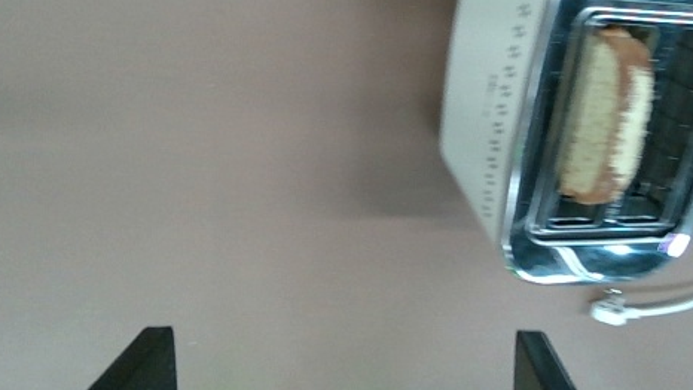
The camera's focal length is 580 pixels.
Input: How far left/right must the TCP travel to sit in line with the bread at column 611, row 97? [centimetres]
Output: I'd say 13.6 centimetres right.
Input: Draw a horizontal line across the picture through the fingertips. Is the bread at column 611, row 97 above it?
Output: Yes.
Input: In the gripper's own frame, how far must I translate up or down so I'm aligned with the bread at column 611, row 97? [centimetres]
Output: You'd move 6.1 centimetres up.
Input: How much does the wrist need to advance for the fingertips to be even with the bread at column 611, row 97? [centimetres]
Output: 16.2 centimetres.
